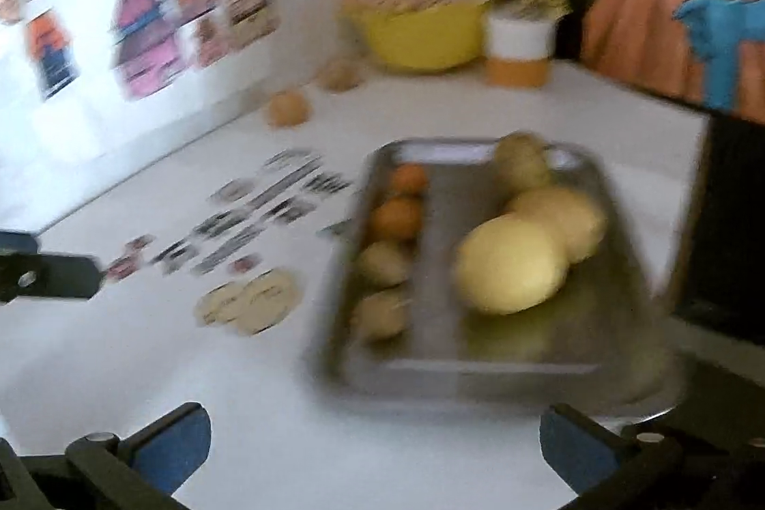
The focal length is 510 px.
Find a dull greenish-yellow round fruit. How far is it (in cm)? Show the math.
Location: (511, 265)
Opposite edges: (458, 290), (558, 240)
Size in the image = √((558 - 458)² + (290 - 240)²) = 112 px
True size ≈ 6.5 cm
Depth = focal length · true size / size in the image = 510 · 6.5 / 112 = 29.6 cm
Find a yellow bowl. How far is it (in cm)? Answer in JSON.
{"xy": [443, 37], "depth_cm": 56.6}
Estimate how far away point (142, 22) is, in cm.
41.3
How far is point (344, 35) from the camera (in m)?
0.664
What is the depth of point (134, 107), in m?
0.451
